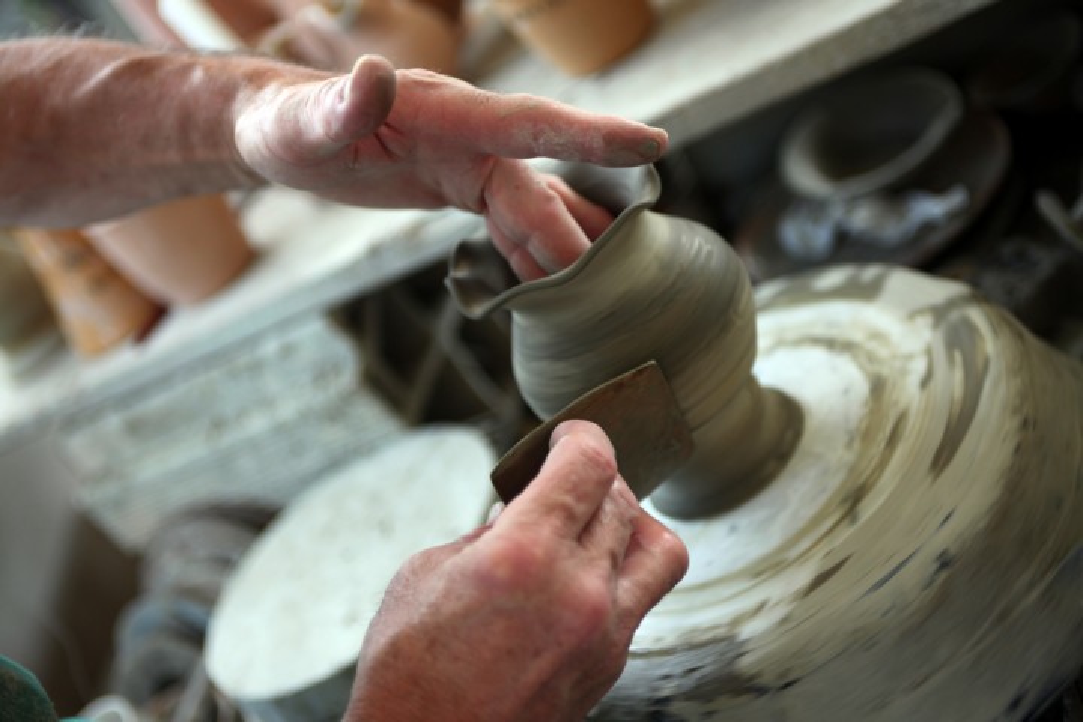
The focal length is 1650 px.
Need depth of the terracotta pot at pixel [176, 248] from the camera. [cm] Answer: 117.8 centimetres.
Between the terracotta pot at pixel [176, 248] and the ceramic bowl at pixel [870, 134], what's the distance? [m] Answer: 0.497 metres.
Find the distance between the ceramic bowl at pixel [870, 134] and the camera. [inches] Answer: 45.4 inches.
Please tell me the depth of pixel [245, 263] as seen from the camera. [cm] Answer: 124.0 centimetres.
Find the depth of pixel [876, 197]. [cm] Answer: 102.2 centimetres.
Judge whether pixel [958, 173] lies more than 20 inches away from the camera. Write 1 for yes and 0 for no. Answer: 1
